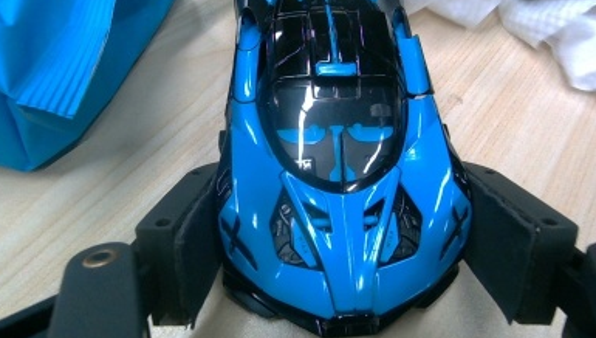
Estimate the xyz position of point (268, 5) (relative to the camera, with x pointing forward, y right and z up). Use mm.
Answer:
(118, -10, 58)

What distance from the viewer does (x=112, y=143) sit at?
0.398 ft

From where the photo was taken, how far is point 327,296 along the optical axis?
0.080m

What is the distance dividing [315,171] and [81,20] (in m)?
0.082

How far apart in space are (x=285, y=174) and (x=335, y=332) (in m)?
0.041

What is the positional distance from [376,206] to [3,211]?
0.379ft

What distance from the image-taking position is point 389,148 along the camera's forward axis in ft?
0.306

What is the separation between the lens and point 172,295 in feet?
0.202

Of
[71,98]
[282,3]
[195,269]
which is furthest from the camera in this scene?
[282,3]

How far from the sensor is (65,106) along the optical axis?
86 mm

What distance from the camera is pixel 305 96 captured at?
0.309 feet

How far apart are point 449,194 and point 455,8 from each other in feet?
0.351

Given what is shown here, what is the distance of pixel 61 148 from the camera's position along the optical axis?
11.2 cm

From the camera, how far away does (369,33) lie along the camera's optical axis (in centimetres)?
10.0

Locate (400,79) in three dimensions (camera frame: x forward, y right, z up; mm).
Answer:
(101, 31, 27)

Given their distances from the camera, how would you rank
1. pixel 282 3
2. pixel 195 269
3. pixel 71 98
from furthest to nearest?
pixel 282 3 → pixel 71 98 → pixel 195 269

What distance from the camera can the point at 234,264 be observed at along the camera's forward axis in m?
0.082

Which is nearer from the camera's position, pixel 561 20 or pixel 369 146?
pixel 369 146

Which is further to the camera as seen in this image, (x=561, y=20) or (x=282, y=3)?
(x=561, y=20)

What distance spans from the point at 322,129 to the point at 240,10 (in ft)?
0.192

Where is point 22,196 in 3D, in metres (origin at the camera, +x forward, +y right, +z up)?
(0.111, -0.089, -0.009)

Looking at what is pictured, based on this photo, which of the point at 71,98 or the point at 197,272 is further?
the point at 71,98

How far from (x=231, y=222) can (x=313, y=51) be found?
0.176 ft
